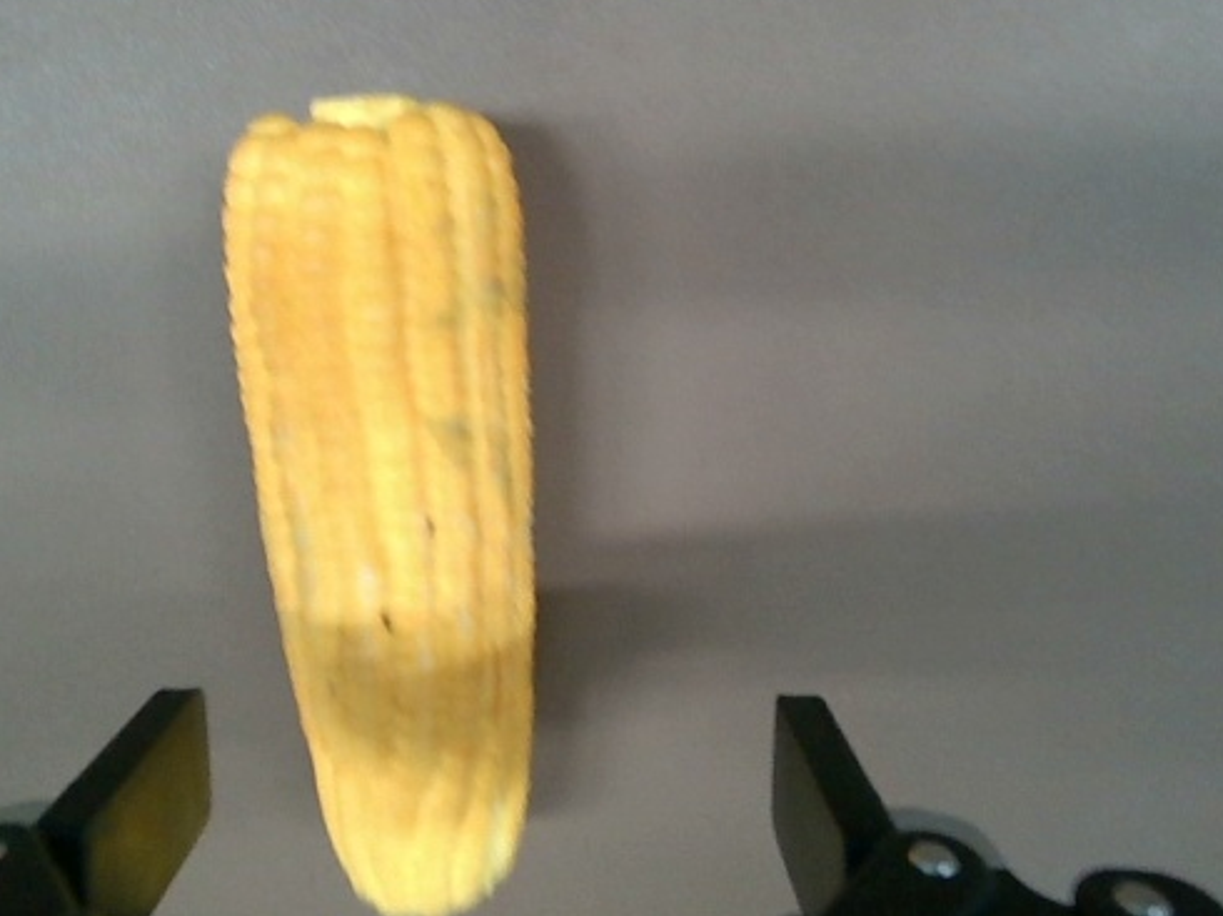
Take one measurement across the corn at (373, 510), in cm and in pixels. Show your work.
Physical size ≈ 4.7 cm
Edge pixels: (259, 517), (533, 501)
Size in the image = sqrt((533 - 259)^2 + (517 - 501)^2) = 274 px
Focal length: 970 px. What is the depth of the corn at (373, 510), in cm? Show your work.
Depth = focal length * physical size / size in the image = 970 * 4.7 / 274 = 16.6 cm
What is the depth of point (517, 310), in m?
0.16
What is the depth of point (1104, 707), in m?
0.21
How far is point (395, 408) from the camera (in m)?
0.15
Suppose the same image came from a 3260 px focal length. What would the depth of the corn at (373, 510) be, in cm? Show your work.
Depth = focal length * physical size / size in the image = 3260 * 4.7 / 274 = 55.9 cm
